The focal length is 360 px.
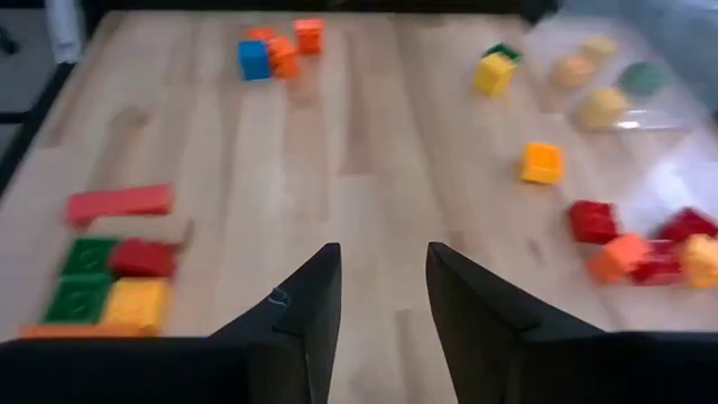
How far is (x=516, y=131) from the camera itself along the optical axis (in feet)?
1.27

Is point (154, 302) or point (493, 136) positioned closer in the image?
point (154, 302)

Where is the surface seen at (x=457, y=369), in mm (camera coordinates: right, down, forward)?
(23, 39, 84)

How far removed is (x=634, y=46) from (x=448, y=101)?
1.002 feet

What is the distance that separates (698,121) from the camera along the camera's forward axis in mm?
412

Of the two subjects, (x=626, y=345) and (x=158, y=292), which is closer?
(x=626, y=345)

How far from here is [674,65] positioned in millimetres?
458

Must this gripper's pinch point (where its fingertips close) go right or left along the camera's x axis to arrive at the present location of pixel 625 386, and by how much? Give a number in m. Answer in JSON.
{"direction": "right", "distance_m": 0.019}

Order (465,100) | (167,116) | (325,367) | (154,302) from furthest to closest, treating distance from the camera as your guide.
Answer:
(465,100) > (167,116) > (154,302) > (325,367)

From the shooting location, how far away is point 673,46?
0.46m

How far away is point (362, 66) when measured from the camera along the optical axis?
43.4cm

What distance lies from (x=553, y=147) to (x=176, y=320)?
0.35 m

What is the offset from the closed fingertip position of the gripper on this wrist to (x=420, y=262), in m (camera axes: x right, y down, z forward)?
(0.040, 0.031, 0.186)

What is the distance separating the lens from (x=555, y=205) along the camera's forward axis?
0.34 m

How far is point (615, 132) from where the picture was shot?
0.40m

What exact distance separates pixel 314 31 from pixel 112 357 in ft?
1.45

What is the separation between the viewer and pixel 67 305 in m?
0.24

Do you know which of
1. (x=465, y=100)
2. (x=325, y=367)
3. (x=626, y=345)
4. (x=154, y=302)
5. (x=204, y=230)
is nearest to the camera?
(x=626, y=345)

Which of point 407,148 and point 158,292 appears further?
point 407,148

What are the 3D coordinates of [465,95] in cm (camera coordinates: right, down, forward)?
(12.3, -11.9, 41.5)

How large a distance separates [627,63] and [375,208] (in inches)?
16.15

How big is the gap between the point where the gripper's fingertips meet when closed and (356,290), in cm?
17.8

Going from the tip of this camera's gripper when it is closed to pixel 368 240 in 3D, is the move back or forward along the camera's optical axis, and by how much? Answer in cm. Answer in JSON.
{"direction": "forward", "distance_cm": 19.5}

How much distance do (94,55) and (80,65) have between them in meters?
0.02

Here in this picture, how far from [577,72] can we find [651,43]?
177 mm

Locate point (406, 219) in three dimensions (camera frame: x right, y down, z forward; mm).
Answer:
(43, 16, 318)

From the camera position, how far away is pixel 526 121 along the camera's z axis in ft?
1.30
